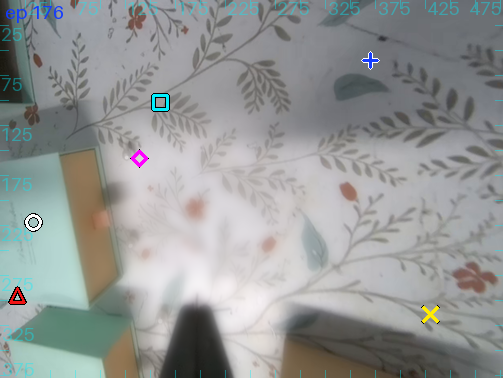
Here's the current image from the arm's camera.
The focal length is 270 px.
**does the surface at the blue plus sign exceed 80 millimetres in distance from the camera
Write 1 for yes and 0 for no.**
1

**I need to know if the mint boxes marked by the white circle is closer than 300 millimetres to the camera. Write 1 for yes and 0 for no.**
1

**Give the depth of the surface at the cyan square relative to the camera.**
155 millimetres

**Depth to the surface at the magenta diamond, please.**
165 millimetres

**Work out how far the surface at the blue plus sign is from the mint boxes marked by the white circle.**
205 millimetres

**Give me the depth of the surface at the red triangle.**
164 millimetres

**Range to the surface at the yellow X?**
158 millimetres

